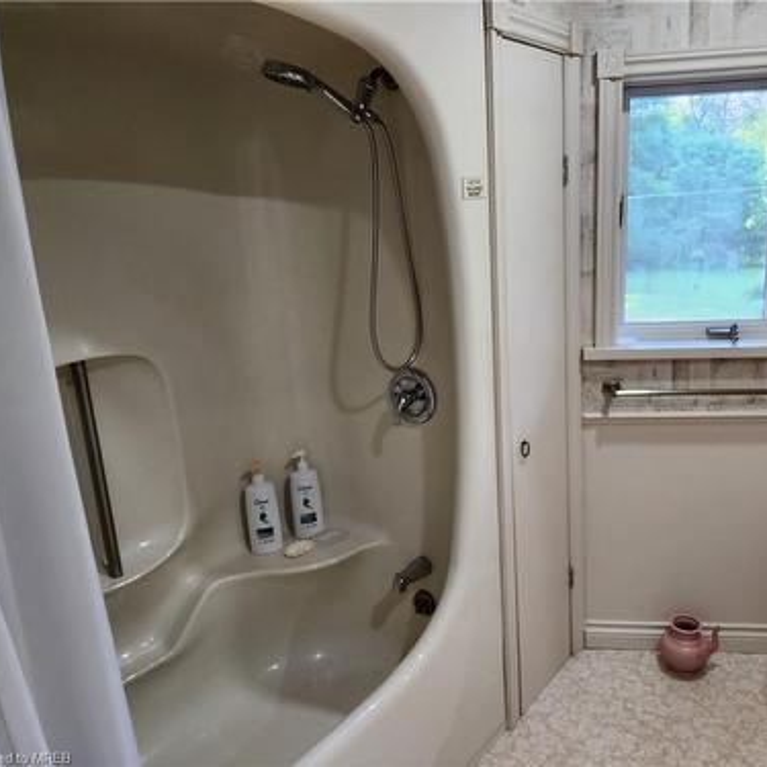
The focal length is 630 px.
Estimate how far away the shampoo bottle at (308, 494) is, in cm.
197.4
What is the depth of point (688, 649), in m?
2.021
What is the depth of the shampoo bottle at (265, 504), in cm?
191.6
